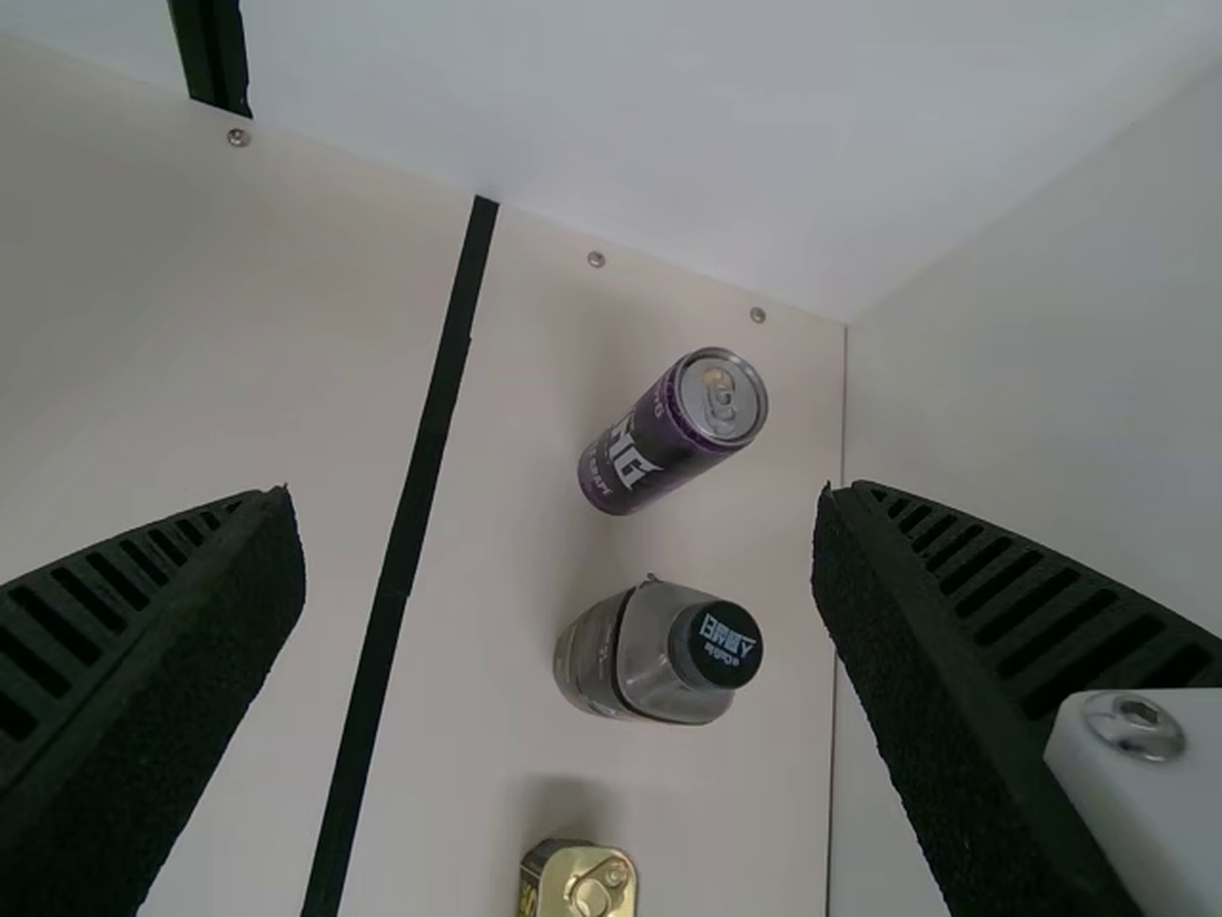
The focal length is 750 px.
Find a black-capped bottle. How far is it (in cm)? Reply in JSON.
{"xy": [663, 650], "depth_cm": 34.1}
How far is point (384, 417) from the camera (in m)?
0.474
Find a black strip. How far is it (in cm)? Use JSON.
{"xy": [210, 33], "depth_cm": 44.5}
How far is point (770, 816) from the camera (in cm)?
48.4
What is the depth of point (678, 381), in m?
0.382
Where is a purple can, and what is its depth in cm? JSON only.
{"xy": [701, 411], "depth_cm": 38.0}
